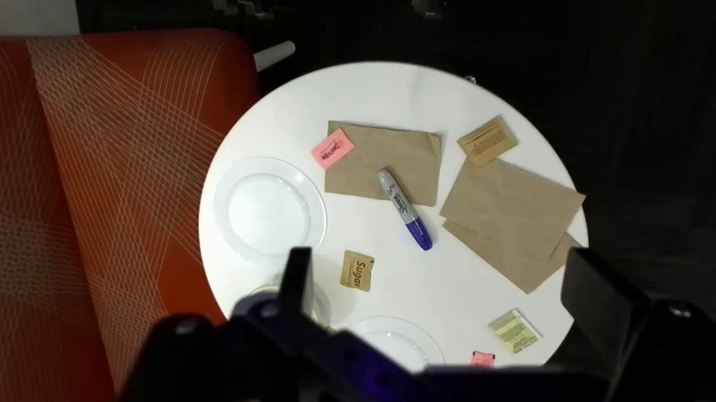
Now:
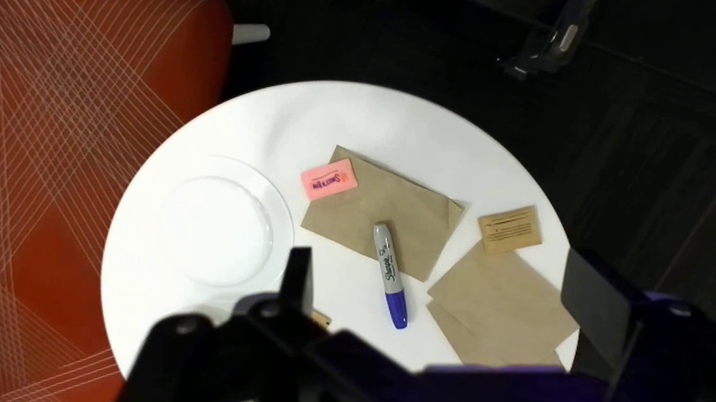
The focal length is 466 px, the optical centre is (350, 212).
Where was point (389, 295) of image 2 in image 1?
[408, 225]
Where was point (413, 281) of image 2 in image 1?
[425, 208]
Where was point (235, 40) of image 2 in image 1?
[260, 66]
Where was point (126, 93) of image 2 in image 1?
[192, 135]
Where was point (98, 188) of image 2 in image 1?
[196, 214]
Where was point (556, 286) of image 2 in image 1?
[547, 176]
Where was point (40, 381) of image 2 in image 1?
hidden
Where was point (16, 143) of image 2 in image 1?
[133, 199]
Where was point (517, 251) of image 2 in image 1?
[500, 157]
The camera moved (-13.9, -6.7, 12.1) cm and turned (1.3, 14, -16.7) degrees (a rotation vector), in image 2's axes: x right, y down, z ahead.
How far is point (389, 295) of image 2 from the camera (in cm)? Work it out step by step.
Match in image 1: (408, 225)
Lens distortion: small
Without the rotation = (408, 225) rotated by (-1.3, -14, 16.7) degrees = (287, 235)
Parallax in x = 287 - 389 = -102 px
Pixels from centre = 287 - 350 = -63 px
Depth = (focal length * move right - pixels from centre * move ahead) / parallax = (466 * (-13.9) - (-63) * 12.1) / (-102) = (-6477.4 - (-762.3)) / (-102) = -5715.1 / (-102) = 56.0 cm
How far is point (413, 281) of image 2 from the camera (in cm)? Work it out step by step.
Match in image 1: (425, 208)
Lens distortion: small
Without the rotation = (425, 208) rotated by (-1.3, -14, 16.7) degrees = (308, 224)
Parallax in x = 308 - 413 = -105 px
Pixels from centre = 308 - 350 = -42 px
Depth = (focal length * move right - pixels from centre * move ahead) / parallax = (466 * (-13.9) - (-42) * 12.1) / (-105) = (-6477.4 - (-508.2)) / (-105) = -5969.2 / (-105) = 56.8 cm
